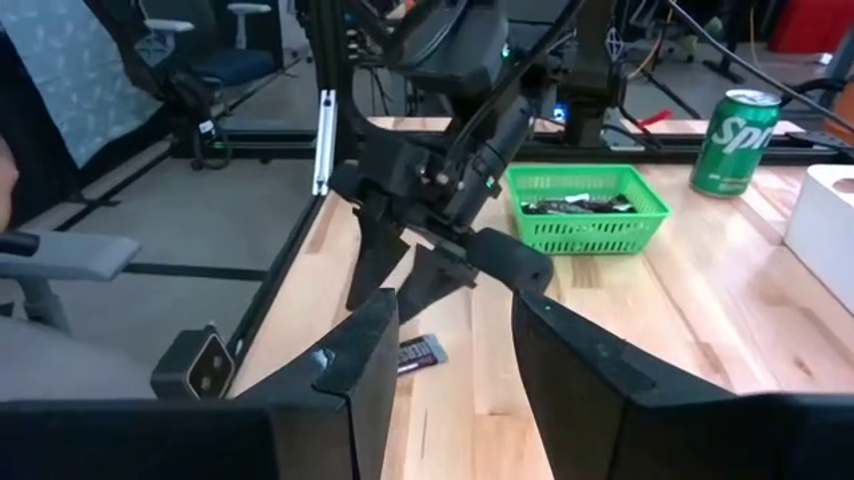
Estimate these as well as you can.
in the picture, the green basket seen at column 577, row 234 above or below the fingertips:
above
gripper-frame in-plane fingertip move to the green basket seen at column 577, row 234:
14.3 centimeters to the right / 9.6 centimeters down
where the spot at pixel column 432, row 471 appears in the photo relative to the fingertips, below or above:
below
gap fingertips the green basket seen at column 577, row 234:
35.9 centimeters
